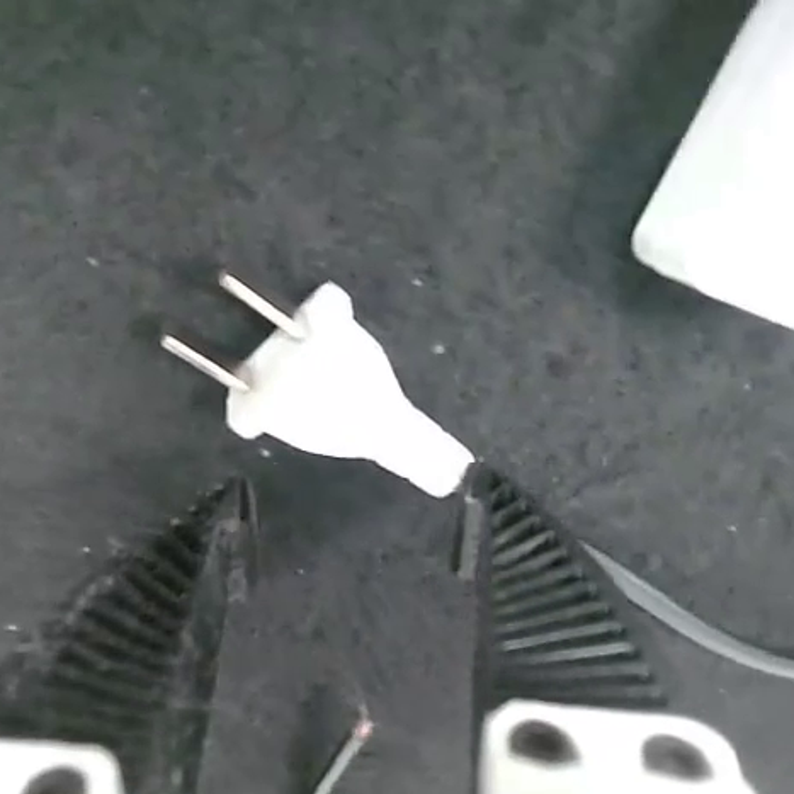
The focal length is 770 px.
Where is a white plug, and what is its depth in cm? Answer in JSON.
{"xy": [318, 390], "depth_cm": 11.4}
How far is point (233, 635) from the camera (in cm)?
14.3
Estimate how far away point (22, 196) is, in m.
0.100
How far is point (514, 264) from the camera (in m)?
0.113
